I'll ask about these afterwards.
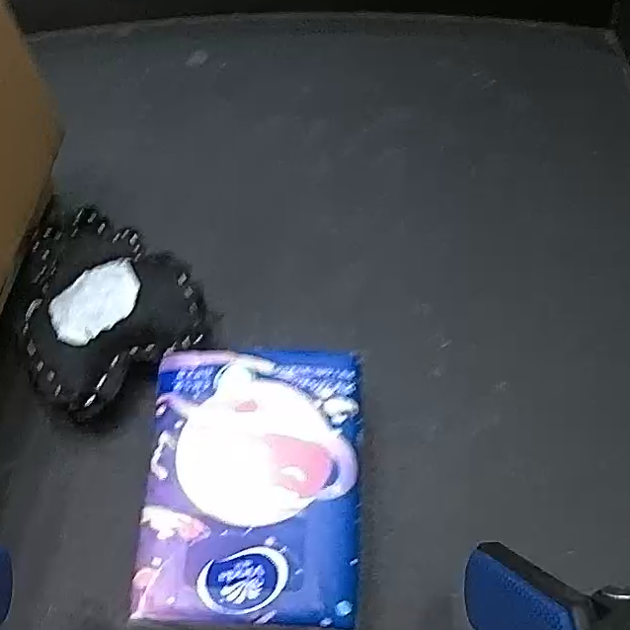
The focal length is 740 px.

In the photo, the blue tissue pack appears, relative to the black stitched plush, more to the right.
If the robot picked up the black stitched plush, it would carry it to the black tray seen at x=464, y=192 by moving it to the right in the frame.
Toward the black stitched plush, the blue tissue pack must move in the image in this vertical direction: up.
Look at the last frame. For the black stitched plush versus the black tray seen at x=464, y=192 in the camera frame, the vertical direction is down.
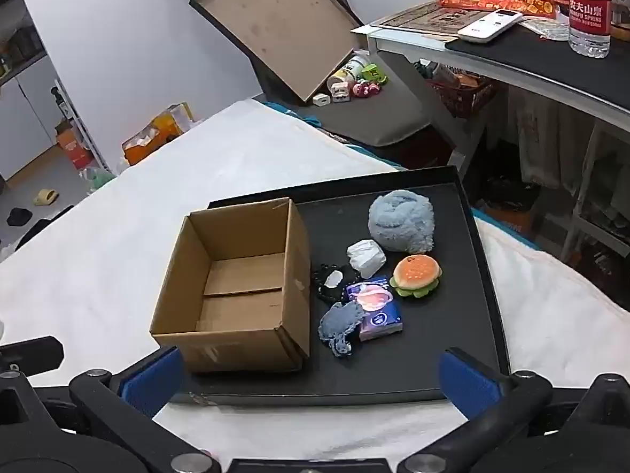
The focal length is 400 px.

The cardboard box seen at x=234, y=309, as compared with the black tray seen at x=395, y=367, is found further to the left in the image.
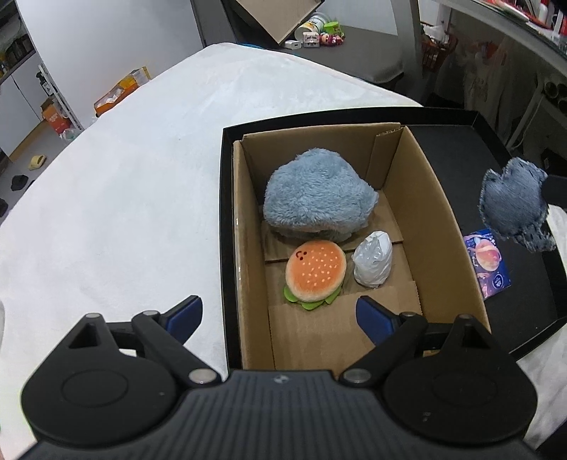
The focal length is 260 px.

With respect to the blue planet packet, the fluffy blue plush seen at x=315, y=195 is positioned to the left in the frame.
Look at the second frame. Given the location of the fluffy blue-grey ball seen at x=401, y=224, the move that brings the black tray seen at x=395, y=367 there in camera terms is 0.7 inches to the right, 6.4 inches up and 2.4 inches forward.
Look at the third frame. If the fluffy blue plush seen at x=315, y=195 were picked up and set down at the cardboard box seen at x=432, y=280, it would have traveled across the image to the right.
